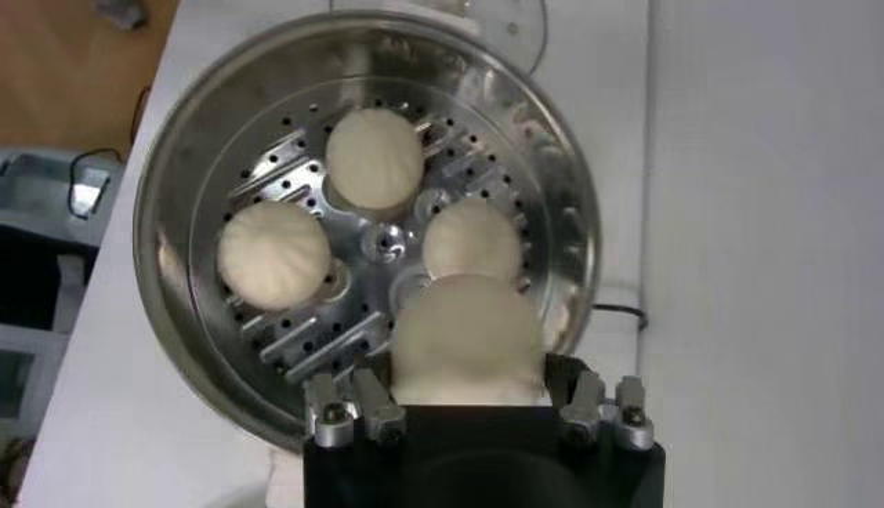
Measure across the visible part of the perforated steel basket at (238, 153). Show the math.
True span ≈ 29.1 cm
Edges: (141, 291), (569, 135)
Span in pixels = √((569 − 141)² + (291 − 135)²) = 456 px
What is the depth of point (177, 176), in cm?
29.6
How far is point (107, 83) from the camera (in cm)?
120.8
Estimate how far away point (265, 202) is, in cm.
31.4
